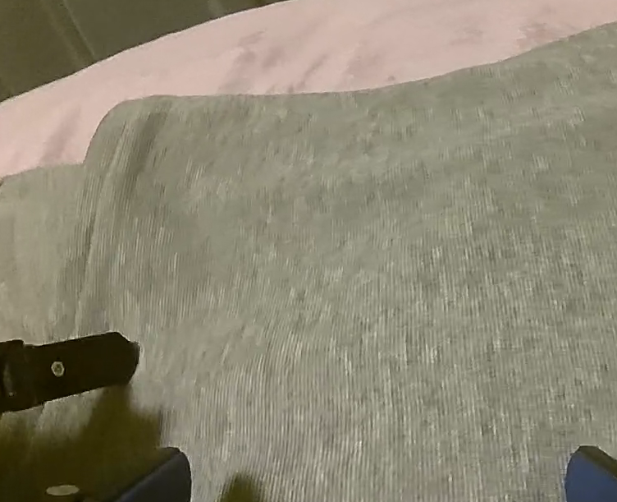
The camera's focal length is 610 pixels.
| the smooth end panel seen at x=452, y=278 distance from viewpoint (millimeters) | 175 |
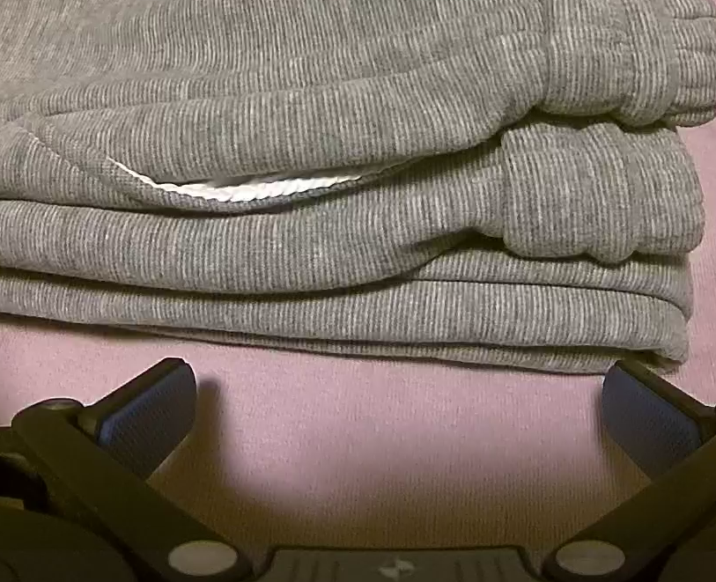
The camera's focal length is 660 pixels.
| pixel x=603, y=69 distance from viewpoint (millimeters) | 126 |
